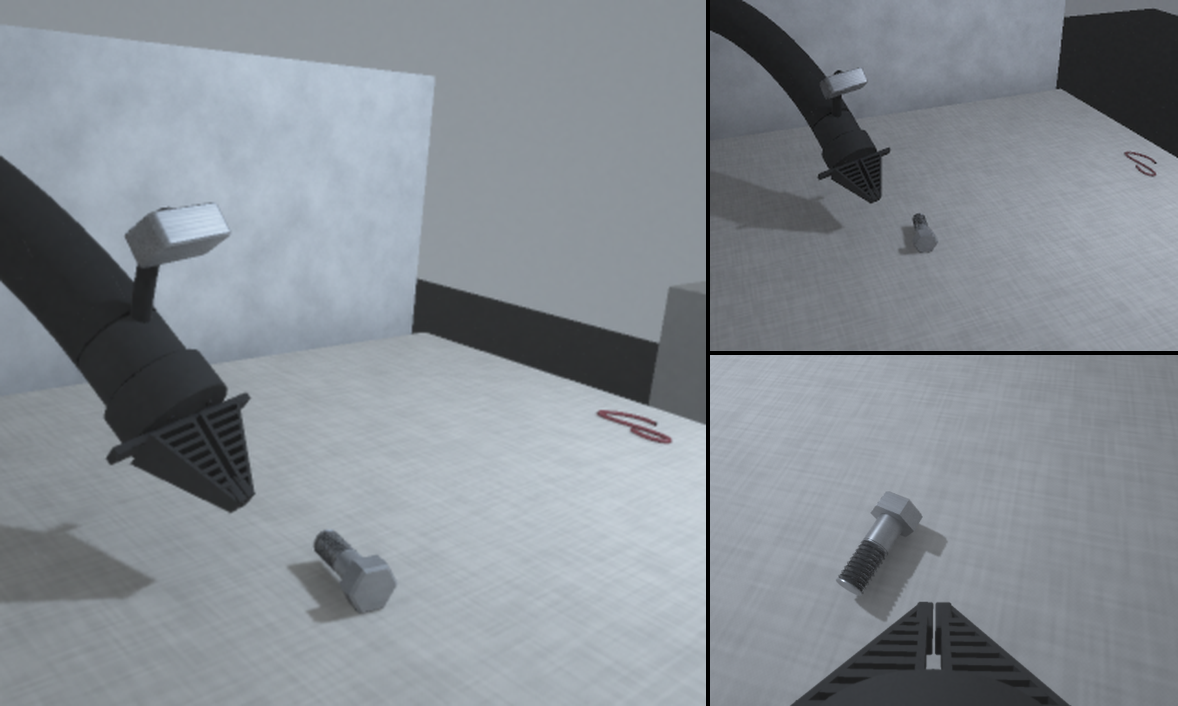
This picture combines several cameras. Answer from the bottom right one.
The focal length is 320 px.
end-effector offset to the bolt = 1.4 inches to the left, 0.3 inches up and 2.5 inches forward.
